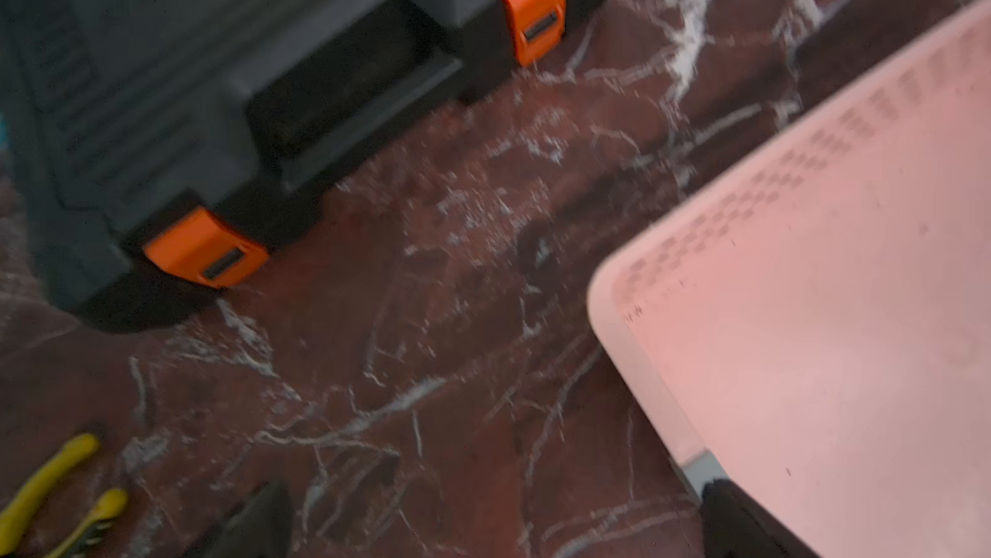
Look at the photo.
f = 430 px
the tool case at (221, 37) target offset from the jaw tips: Left 15.2 centimetres, up 8.1 centimetres, forward 20.2 centimetres
the pink perforated basket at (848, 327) distance along gripper axis: 11.3 centimetres
the pink perforated basket L/R of the fingertips: Right
